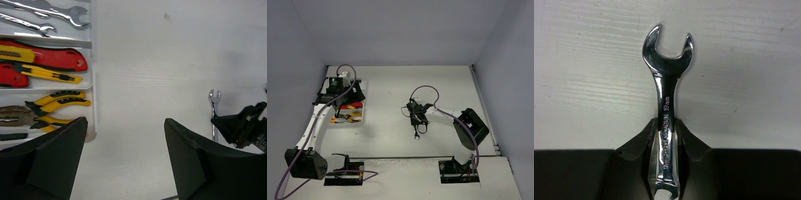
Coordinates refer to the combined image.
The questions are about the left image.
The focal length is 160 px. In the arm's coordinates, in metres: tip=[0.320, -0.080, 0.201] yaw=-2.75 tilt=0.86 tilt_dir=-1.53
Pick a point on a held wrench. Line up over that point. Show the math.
Held wrench: pixel (213, 106)
Where the gripper would land: (94, 103)
Gap right in the image: about 0.304 m
Gap up in the image: about -0.017 m
Image right, in the arm's axes = (cos(yaw), sin(yaw)) = (cos(-2.75), sin(-2.75)) = (-0.924, -0.382)
Image up, in the arm's axes = (-sin(yaw), cos(yaw)) = (0.382, -0.924)
Move = gap right * image right + gap up * image up = 0.304 * (-0.924, -0.382) + (-0.017) * (0.382, -0.924) = (-0.287, -0.100) m
Goal = tip + move = (0.320, -0.080) + (-0.287, -0.100) = (0.033, -0.180) m
Distance to move = sqrt((-0.287)^2 + (-0.100)^2) = 0.304 m
Lined up before the move (within 0.02 m)? 0.304 >= 0.02, so no
